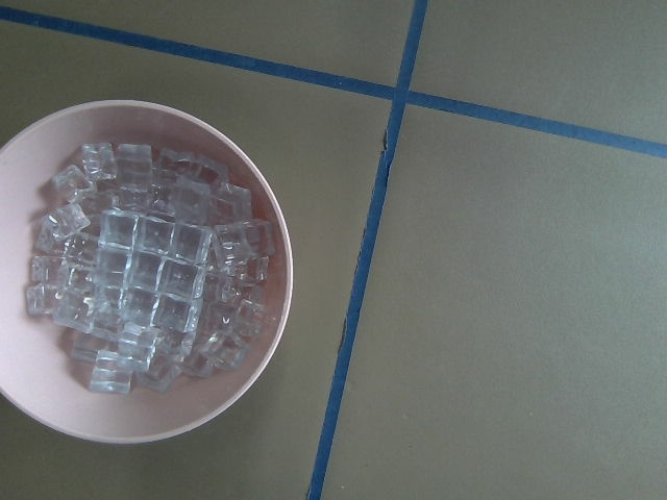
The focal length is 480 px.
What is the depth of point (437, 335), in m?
0.376
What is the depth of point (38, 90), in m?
0.375
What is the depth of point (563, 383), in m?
0.377
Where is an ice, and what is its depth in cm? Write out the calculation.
Pixel: (73, 184)
Edge pixels: (60, 172), (84, 196)
Size in the image = sqrt((84 - 60)^2 + (196 - 172)^2) = 34 px
Real size ≈ 2.2 cm
Depth = focal length * real size / size in the image = 480 * 2.2 / 34 = 31.1 cm
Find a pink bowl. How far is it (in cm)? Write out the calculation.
Pixel: (43, 380)
Edge pixels: (146, 102), (146, 441)
Size in the image = 441 - 102 = 339 px
Real size ≈ 20.1 cm
Depth = focal length * real size / size in the image = 480 * 20.1 / 339 = 28.5 cm
